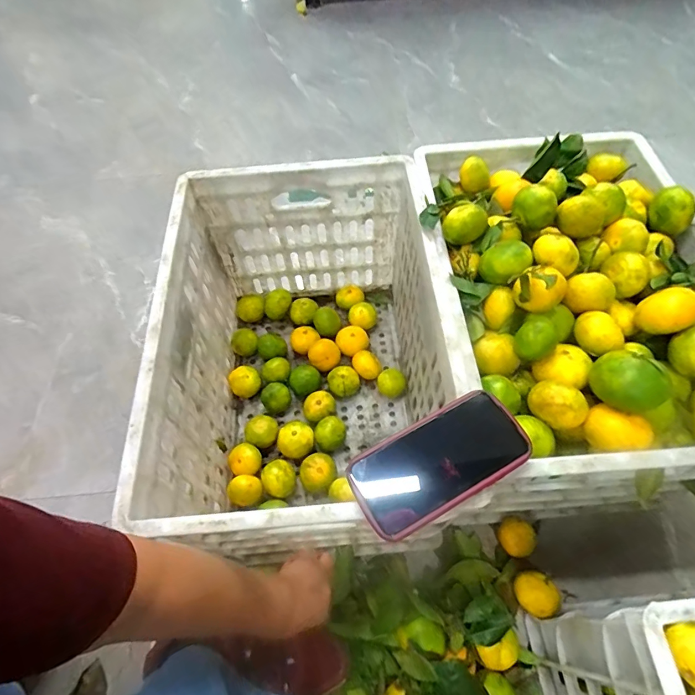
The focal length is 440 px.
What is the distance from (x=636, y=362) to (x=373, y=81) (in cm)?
112.0

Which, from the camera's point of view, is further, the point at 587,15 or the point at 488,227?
the point at 587,15

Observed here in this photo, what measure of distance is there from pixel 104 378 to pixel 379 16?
136.1cm

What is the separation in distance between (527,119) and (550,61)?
272mm

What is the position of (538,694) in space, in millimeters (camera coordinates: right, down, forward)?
(240, 438, 554)

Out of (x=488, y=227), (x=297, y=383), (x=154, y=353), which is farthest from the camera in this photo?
(x=297, y=383)

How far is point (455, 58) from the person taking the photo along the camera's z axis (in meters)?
1.232

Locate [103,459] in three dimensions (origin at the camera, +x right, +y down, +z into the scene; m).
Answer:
(-0.394, 0.181, 0.708)

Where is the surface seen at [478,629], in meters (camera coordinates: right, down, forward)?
(0.170, 0.365, 0.567)

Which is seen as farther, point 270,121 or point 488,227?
point 270,121

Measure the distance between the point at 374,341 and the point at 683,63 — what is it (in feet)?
3.857

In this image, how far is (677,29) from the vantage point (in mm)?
1271

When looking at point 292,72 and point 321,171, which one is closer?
point 321,171

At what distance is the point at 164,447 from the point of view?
0.486 m

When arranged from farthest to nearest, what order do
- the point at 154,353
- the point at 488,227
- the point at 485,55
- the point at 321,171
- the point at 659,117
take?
the point at 485,55 > the point at 659,117 > the point at 321,171 > the point at 488,227 > the point at 154,353

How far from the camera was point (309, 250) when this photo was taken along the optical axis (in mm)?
784

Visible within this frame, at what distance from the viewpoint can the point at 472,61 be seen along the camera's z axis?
1227mm

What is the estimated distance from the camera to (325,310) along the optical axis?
2.643 feet

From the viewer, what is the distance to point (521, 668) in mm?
574

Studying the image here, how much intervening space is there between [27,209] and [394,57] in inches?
40.32

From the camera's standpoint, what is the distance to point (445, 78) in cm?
119.3

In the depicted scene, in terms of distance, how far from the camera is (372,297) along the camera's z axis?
2.945ft

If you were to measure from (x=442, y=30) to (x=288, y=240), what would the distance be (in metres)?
1.009
